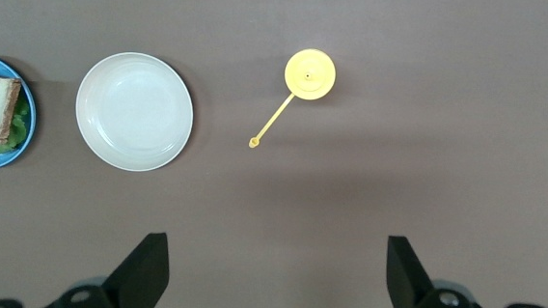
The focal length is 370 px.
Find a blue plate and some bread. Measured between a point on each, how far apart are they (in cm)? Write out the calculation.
Blue plate: pixel (1, 69), depth ≈ 62.0 cm
Bread: pixel (6, 87), depth ≈ 58.6 cm
Difference in the image plane ≈ 4.9 cm
Depth difference = 62.0 - 58.6 = 3.4 cm
Distance = sqrt(difference in the image plane^2 + depth difference^2) = sqrt(4.9^2 + 3.4^2) = 6.0 cm
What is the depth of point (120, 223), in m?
0.664
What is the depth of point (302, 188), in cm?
64.2
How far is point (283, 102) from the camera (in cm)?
62.4
